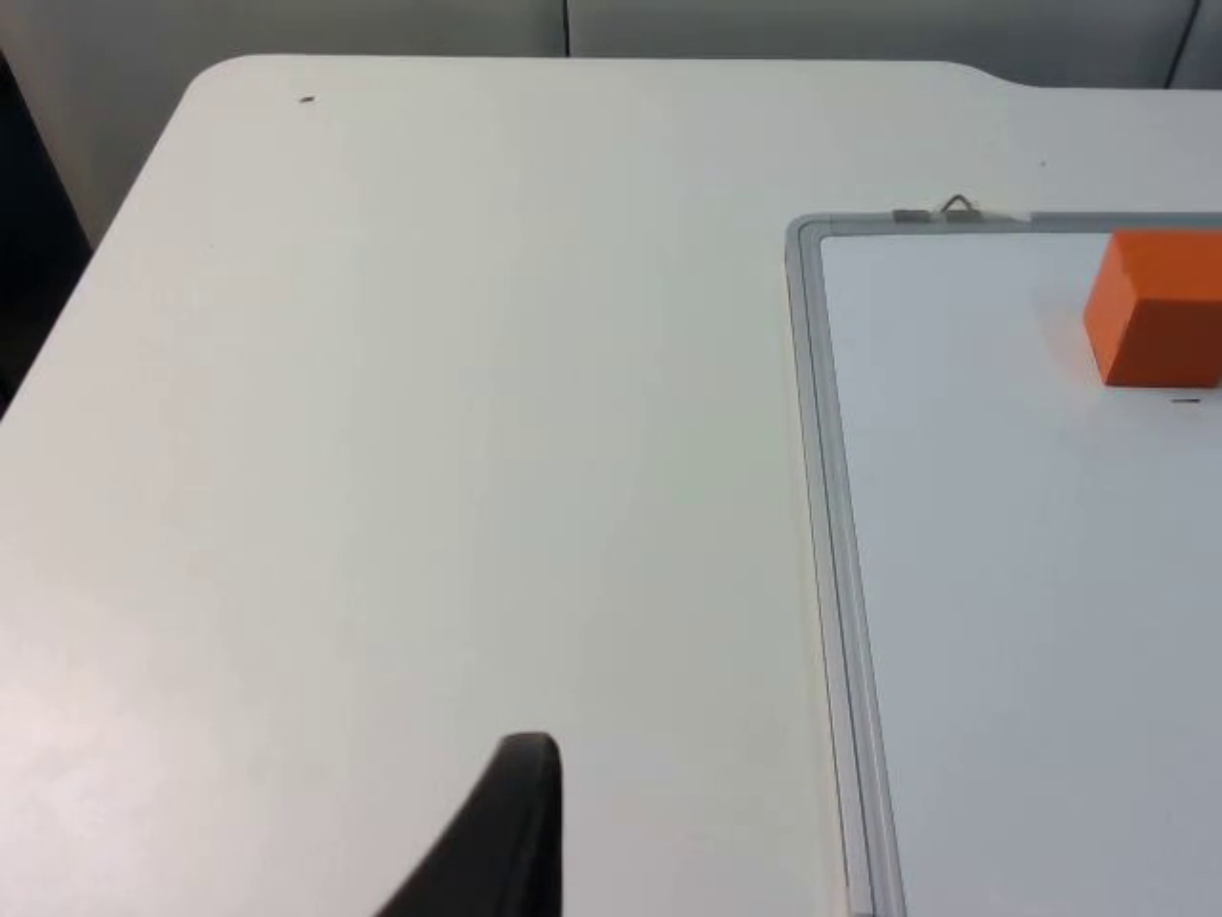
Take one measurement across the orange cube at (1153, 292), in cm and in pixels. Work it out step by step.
Real size ≈ 6.9 cm
Endpoints: (1153, 230), (1153, 386)
Size in pixels = 386 - 230 = 156 px
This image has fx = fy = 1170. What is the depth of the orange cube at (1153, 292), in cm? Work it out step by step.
Distance = focal length × real size / size in pixels = 1170 × 6.9 / 156 = 51.8 cm
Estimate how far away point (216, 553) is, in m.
0.485
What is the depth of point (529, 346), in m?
0.571
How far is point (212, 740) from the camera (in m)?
0.426
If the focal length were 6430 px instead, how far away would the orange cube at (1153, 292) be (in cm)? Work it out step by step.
Distance = focal length × real size / size in pixels = 6430 × 6.9 / 156 = 284.4 cm
